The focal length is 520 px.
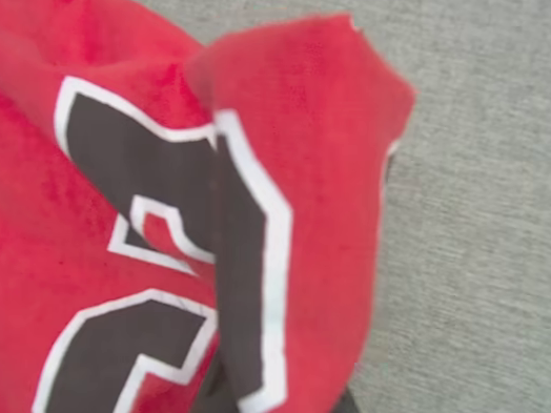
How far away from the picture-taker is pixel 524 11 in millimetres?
160

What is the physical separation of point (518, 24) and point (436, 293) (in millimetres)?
82

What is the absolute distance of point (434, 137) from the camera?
153 millimetres

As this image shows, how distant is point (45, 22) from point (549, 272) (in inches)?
5.95

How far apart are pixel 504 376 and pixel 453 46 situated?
9.5cm

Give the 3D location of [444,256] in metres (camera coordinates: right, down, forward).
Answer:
(0.047, 0.014, 0.146)

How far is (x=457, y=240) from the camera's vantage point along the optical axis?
0.480 feet

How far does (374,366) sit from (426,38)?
0.318 feet

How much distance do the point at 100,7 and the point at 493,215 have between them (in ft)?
0.396

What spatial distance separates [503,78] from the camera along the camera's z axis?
15.6cm

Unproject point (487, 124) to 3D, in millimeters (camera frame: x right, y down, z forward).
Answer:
(60, -23, 153)

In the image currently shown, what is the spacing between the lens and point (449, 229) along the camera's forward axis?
14.7 centimetres

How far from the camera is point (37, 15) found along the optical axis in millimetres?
139

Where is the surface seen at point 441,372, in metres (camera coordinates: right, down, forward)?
(0.045, 0.046, 0.140)

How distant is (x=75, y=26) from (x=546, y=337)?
0.151m

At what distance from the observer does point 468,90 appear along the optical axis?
0.156 m

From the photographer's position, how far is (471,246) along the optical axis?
0.146 meters

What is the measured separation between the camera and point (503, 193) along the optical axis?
148 mm
